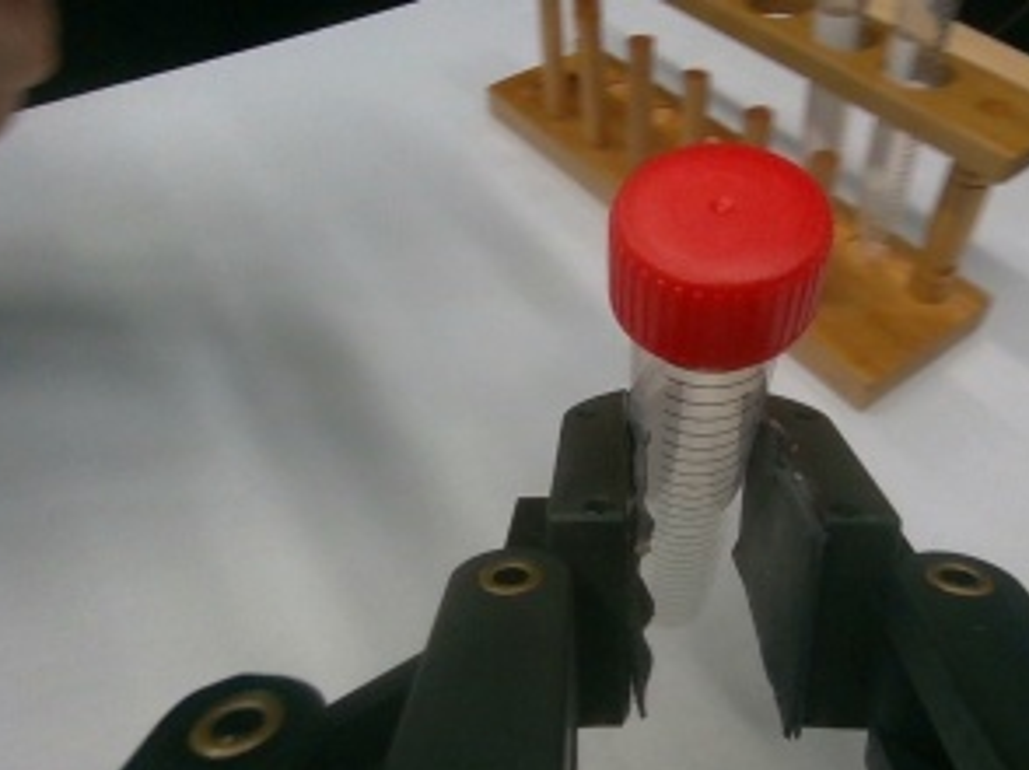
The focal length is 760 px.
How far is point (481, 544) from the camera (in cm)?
23.0
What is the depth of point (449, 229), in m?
0.324
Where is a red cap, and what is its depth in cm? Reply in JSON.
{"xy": [722, 211], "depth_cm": 5.6}
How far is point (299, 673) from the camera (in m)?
0.205
